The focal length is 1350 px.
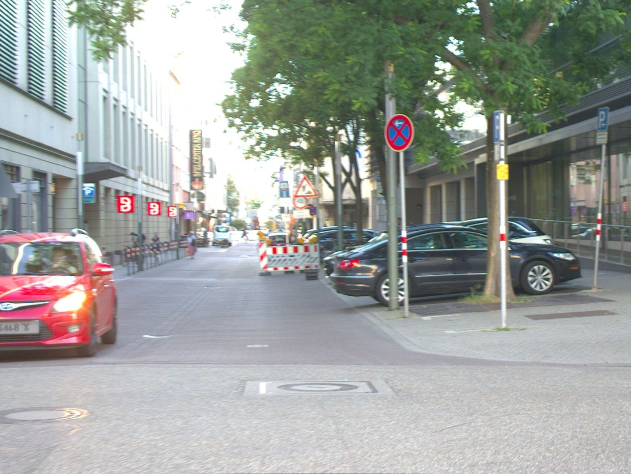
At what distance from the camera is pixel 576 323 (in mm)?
18542

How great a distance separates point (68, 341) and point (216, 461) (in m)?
7.08

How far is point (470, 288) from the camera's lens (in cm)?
2527

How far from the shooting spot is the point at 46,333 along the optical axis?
15.2m

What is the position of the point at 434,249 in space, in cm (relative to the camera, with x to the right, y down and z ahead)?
(223, 23, 2522)

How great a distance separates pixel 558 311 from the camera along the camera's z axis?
20.8m

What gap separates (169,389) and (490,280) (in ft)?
46.2

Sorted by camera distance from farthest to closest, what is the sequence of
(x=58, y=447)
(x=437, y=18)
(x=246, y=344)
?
1. (x=437, y=18)
2. (x=246, y=344)
3. (x=58, y=447)

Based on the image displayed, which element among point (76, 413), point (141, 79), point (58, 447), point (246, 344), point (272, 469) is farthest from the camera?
point (141, 79)

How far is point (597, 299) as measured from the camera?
75.5ft

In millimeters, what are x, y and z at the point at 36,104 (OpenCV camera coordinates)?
(-8358, -3940, 40466)

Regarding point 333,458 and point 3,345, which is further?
point 3,345

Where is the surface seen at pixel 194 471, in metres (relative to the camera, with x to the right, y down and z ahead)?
(-0.72, 1.37, 8.01)

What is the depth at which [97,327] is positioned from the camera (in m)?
15.4

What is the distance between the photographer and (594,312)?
20.3 meters

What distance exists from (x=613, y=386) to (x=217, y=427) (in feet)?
14.0

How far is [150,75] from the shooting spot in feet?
252

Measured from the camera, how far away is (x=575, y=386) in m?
12.1

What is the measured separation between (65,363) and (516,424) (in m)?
6.59

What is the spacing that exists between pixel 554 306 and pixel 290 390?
10434 mm

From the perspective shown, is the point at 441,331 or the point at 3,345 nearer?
the point at 3,345

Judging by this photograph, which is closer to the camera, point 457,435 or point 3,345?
point 457,435

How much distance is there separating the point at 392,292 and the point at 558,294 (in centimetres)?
308
